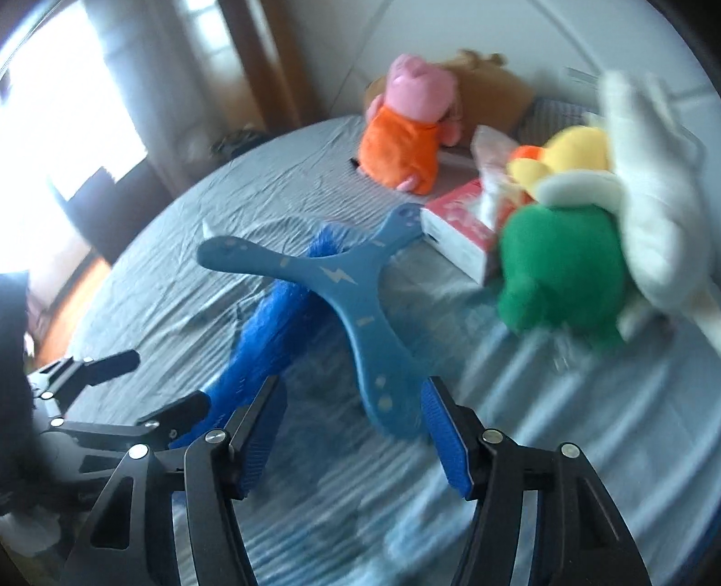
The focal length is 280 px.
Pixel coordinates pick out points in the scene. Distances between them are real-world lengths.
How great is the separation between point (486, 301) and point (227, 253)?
241 mm

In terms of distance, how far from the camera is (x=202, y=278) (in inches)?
13.26

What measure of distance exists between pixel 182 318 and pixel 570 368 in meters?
0.414

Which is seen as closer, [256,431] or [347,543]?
[256,431]

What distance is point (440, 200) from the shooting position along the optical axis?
0.846 feet

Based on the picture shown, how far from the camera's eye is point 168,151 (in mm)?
1037

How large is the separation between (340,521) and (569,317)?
22.4 cm

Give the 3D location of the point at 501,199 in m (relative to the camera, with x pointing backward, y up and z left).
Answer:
(-0.211, 0.082, -0.121)

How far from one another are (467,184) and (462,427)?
0.260 metres

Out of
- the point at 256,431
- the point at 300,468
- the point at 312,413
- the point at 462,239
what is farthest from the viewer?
the point at 462,239

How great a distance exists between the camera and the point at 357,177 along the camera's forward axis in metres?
0.397

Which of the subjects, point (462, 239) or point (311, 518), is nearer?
point (311, 518)

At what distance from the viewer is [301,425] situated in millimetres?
201

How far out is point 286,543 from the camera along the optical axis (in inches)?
5.57

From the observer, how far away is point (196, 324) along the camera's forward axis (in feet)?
0.946

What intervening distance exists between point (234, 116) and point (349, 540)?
3.602 ft

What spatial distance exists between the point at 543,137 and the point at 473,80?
110 mm

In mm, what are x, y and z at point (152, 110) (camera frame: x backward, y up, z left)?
(-874, 925, 1011)

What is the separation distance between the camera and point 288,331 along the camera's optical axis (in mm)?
232

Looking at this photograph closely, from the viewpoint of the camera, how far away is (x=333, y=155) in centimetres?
46.5

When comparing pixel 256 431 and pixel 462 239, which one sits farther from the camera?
pixel 462 239

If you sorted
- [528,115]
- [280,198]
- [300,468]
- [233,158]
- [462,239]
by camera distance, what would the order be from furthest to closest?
1. [233,158]
2. [280,198]
3. [528,115]
4. [462,239]
5. [300,468]

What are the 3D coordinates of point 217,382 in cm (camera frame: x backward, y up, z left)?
(-20.8, -7.5, 12.1)
